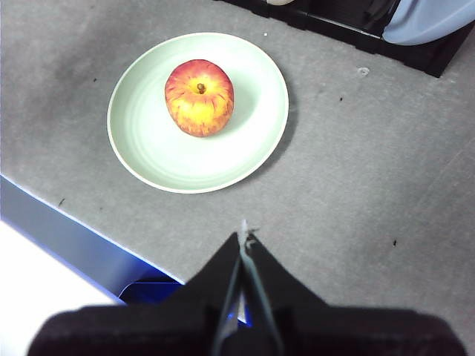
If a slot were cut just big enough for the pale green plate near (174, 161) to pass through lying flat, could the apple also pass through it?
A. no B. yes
B
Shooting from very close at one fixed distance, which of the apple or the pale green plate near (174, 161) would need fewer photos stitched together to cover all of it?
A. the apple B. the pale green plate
A
